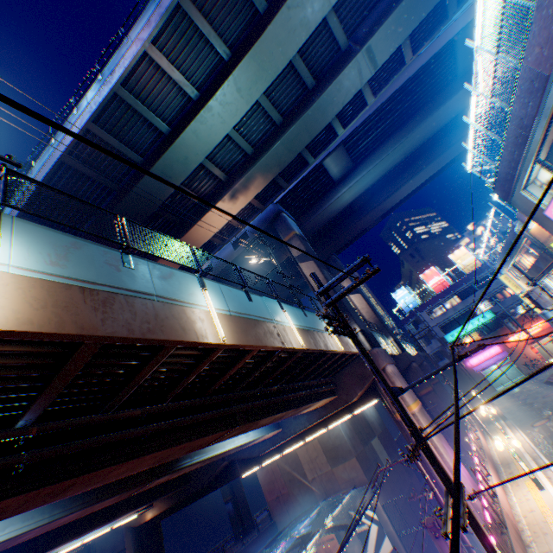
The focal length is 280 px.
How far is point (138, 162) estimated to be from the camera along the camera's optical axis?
17703 mm

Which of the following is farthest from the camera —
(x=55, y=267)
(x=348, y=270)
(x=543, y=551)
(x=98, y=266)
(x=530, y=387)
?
(x=530, y=387)

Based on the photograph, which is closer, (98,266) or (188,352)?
(98,266)

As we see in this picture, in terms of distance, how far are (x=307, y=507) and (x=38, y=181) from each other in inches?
1414

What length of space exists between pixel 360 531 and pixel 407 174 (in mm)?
37090

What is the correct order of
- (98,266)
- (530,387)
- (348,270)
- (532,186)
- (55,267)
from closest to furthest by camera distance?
(55,267)
(98,266)
(348,270)
(532,186)
(530,387)

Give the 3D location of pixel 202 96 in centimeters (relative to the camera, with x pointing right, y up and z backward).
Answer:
(-432, 1054, -1617)

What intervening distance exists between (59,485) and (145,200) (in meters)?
16.2

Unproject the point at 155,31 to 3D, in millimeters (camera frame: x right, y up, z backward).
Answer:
(-5912, 12016, -13562)

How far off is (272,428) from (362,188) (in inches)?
974

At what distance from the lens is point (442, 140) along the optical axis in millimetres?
31484

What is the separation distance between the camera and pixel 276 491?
31.1 m

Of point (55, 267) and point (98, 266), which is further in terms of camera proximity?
point (98, 266)

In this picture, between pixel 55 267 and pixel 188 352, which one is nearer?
pixel 55 267

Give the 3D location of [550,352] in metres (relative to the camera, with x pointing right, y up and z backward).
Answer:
(38.23, -10.66, -38.53)

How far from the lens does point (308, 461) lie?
30031 mm

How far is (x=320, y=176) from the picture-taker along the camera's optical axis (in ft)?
92.5

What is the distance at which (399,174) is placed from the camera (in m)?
33.2

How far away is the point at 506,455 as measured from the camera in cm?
1780

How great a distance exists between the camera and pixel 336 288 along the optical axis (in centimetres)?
2414

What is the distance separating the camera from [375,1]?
1670 centimetres

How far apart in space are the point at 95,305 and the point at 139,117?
15339 mm

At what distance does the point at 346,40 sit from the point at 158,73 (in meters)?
11.8
